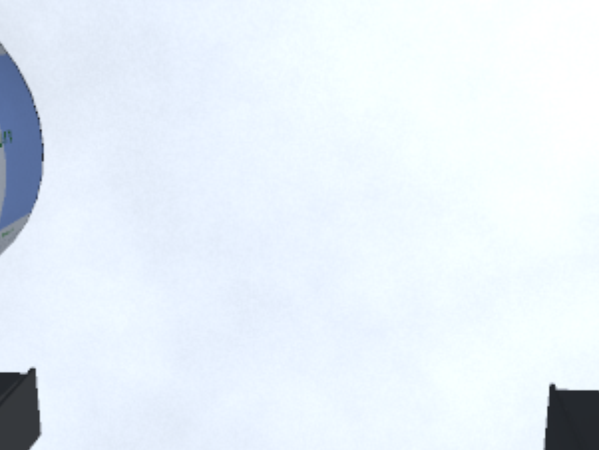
What depth would a depth sensor at the camera report for the point at (484, 317)? A rough figure will do.
Answer: 8 inches
Estimate the real-world distance between the point at (96, 26) and the point at (522, 62). A rough figure will do.
Answer: 4 inches
Report the point-to-point distance between the point at (68, 186) and the point at (484, 317). A rough figure will do.
Answer: 4 inches
